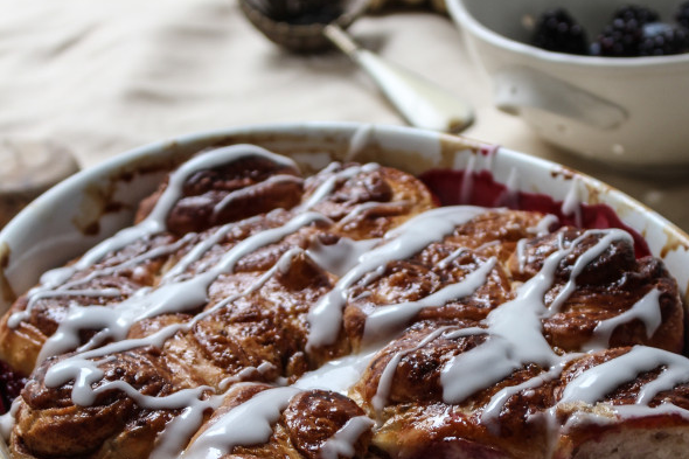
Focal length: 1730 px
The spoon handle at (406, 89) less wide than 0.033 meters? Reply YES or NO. YES.
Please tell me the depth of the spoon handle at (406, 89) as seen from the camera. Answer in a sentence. I'd say 0.772 meters.
